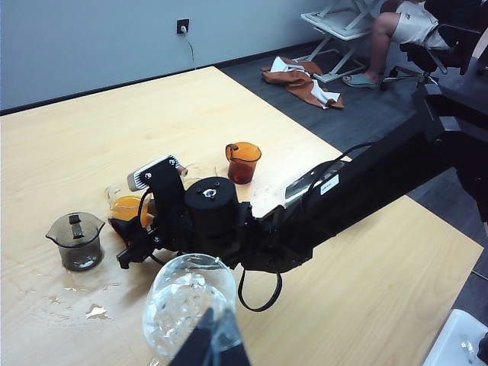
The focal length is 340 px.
the emptied measuring cup at (75, 232) from gripper fingertips (cm): 45
